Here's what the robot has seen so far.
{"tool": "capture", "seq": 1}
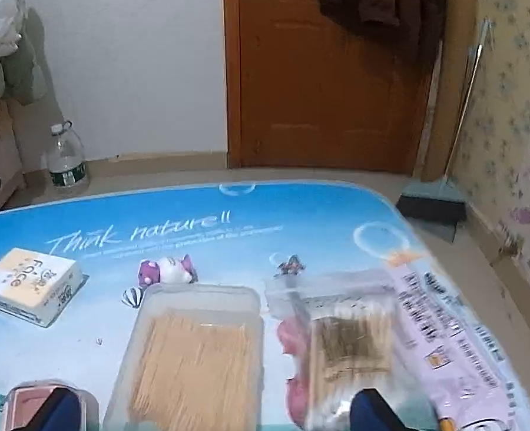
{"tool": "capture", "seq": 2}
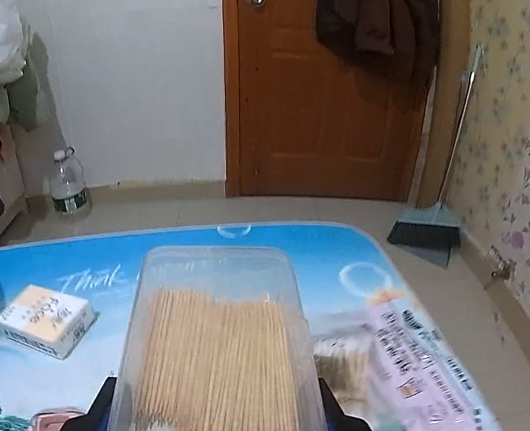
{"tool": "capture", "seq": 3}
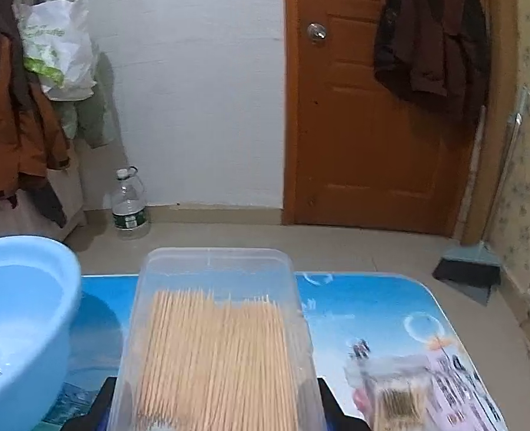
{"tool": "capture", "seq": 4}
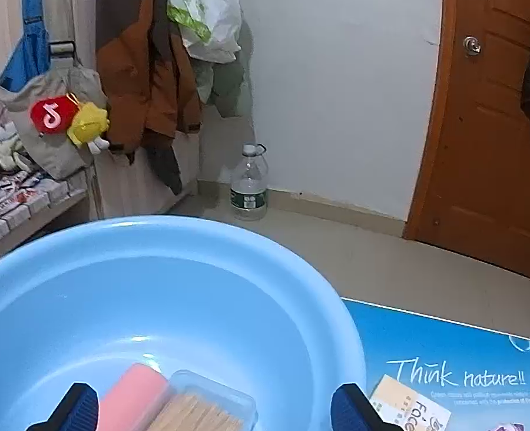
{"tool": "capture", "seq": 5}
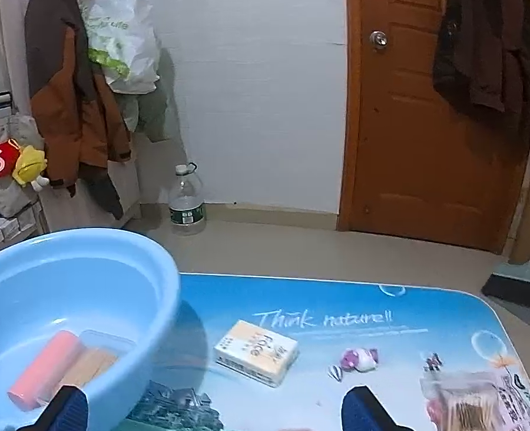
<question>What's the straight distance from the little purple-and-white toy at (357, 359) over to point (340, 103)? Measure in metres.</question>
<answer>1.357 metres</answer>
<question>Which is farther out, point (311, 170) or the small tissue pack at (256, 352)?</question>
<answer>point (311, 170)</answer>
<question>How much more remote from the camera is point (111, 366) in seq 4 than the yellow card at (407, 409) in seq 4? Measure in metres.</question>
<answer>0.033 metres</answer>
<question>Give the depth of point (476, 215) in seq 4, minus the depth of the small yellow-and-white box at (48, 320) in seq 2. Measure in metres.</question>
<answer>1.195 metres</answer>
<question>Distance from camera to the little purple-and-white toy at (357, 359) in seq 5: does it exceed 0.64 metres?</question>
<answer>no</answer>
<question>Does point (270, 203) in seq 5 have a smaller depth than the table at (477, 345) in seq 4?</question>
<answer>no</answer>
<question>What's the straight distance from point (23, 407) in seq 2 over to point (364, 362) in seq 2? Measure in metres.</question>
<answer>0.224 metres</answer>
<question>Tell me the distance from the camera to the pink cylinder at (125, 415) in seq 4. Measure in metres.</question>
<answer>0.182 metres</answer>
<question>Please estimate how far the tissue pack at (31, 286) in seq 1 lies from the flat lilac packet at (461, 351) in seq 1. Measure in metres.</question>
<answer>0.265 metres</answer>
